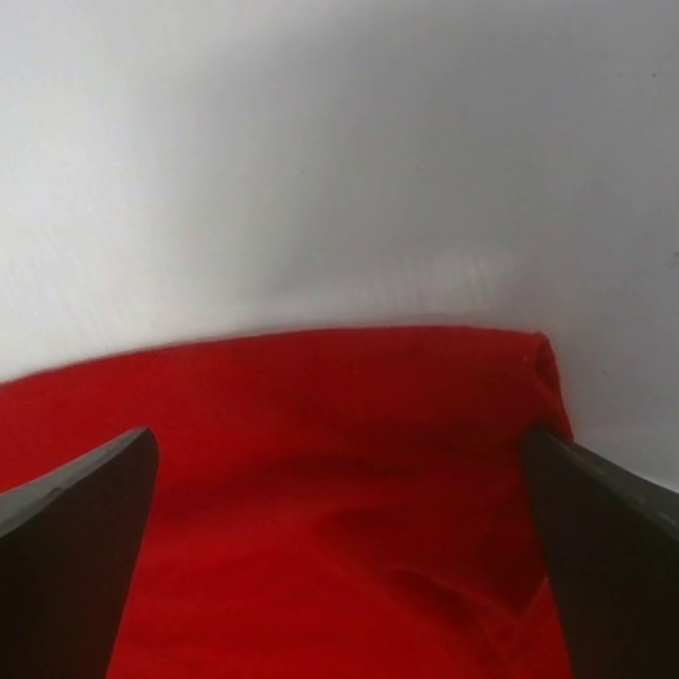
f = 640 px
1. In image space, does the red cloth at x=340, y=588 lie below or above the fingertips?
Below
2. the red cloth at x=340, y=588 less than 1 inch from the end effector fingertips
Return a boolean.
False
